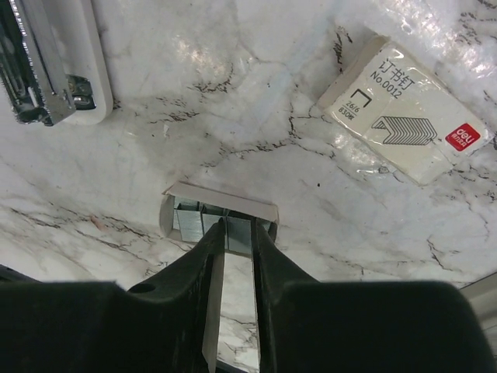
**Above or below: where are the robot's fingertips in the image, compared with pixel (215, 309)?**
Above.

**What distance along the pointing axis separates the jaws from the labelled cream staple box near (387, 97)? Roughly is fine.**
1 cm.

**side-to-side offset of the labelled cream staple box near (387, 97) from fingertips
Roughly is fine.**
Right 5 cm.

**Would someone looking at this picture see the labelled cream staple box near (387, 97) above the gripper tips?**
Yes.

